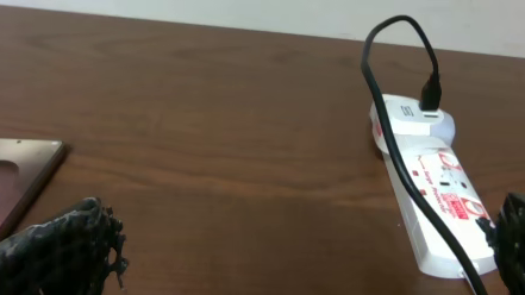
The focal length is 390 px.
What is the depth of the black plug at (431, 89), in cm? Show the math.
Real span ≈ 3.5 cm
Edge pixels: (428, 110), (435, 73)
Span in pixels = √((435 − 428)² + (110 − 73)²) = 38 px
Depth = focal length × real span ÷ span in pixels = 390 × 3.5 ÷ 38 = 35.9 cm
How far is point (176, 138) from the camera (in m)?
0.364
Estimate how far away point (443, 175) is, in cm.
31.2
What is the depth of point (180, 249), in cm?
26.4
